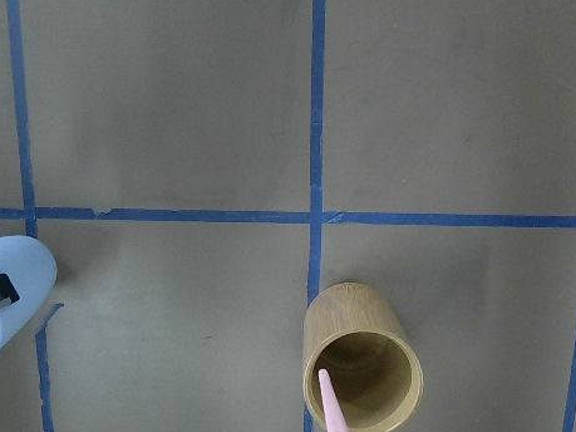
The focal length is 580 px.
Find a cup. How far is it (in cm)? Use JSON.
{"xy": [377, 378], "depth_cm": 47.3}
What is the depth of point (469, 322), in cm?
51.6
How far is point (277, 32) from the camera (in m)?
0.463
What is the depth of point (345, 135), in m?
0.481
